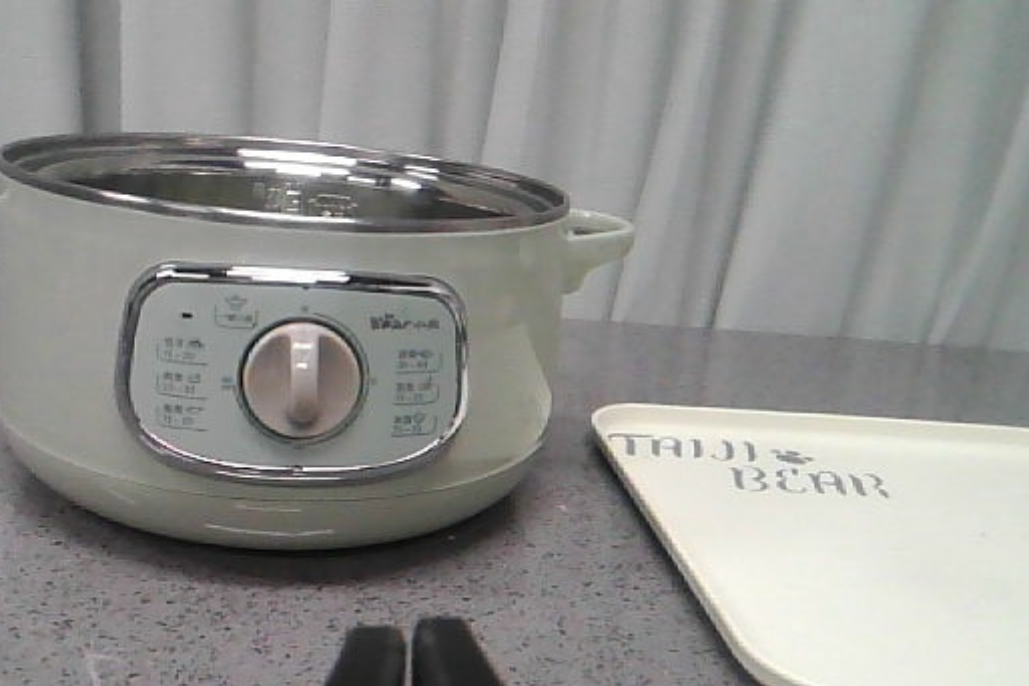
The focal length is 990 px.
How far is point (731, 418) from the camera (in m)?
0.556
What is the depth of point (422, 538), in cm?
41.1
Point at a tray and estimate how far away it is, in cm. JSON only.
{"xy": [871, 560], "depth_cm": 41.5}
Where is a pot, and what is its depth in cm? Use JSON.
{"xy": [269, 341], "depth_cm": 31.8}
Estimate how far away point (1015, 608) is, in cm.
38.5
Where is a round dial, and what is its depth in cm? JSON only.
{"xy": [299, 372], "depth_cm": 31.4}
